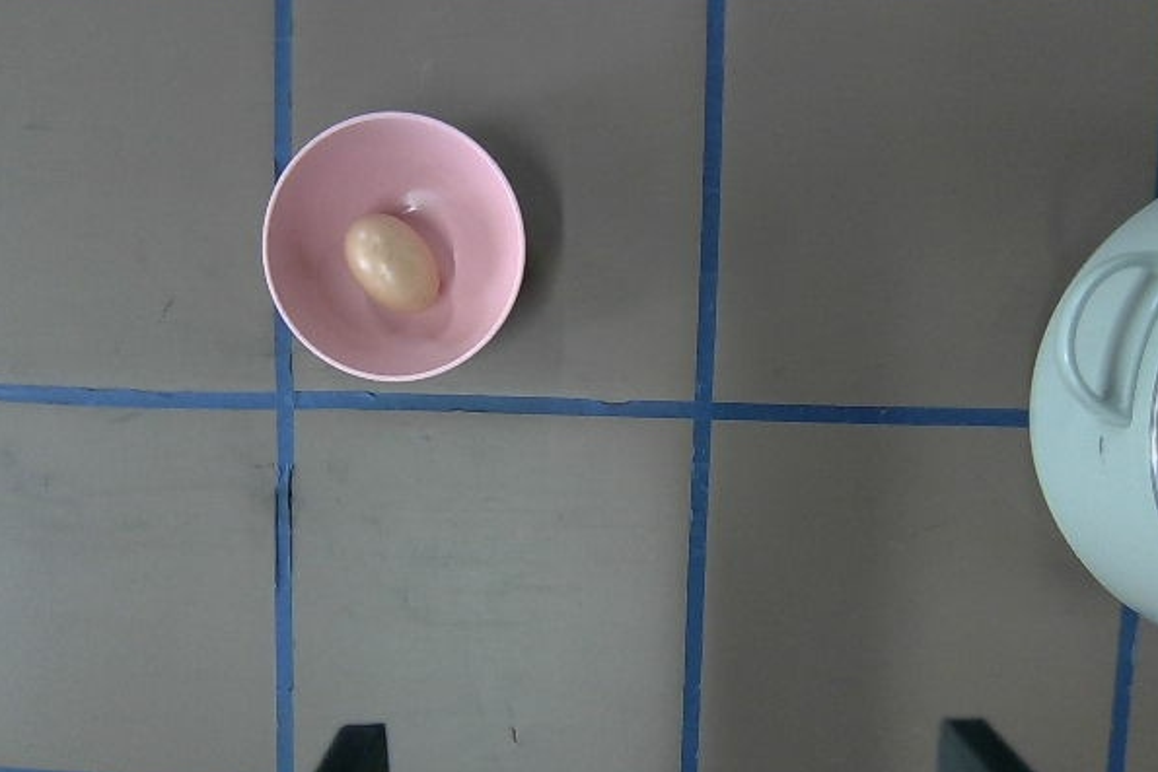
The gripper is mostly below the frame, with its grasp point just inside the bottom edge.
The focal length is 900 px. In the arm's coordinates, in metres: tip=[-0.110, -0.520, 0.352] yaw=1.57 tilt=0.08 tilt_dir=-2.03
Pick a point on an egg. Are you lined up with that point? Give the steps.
Egg: at (390, 259)
Spot straight below the gripper: (653, 476)
Offset right in the picture ≈ -0.143 m
Offset up in the picture ≈ 0.122 m
Picture right, in the arm's axes = (cos(yaw), sin(yaw)) = (cos(1.57), sin(1.57)) = (0.001, 1.000)
Picture up, in the arm's axes = (-sin(yaw), cos(yaw)) = (-1.000, 0.001)
Move = offset right × picture right + offset up × picture up = -0.143 × (0.001, 1.000) + 0.122 × (-1.000, 0.001) = (-0.122, -0.143) m
Goal = tip + move = (-0.110, -0.520) + (-0.122, -0.143) = (-0.232, -0.663) m
Length of the move = √((-0.122)² + (-0.143)²) = 0.188 m
Lined up (within 0.02 m)? 0.188 ≥ 0.02, so no
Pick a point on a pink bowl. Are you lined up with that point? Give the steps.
Pink bowl: at (401, 164)
Spot straight below the gripper: (653, 476)
Offset right in the picture ≈ -0.134 m
Offset up in the picture ≈ 0.172 m
Picture right, in the arm's axes = (cos(yaw), sin(yaw)) = (cos(1.57), sin(1.57)) = (0.001, 1.000)
Picture up, in the arm's axes = (-sin(yaw), cos(yaw)) = (-1.000, 0.001)
Move = offset right × picture right + offset up × picture up = -0.134 × (0.001, 1.000) + 0.172 × (-1.000, 0.001) = (-0.172, -0.134) m
Goal = tip + move = (-0.110, -0.520) + (-0.172, -0.134) = (-0.282, -0.654) m
Length of the move = √((-0.172)² + (-0.134)²) = 0.218 m
Lined up (within 0.02 m)? 0.218 ≥ 0.02, so no
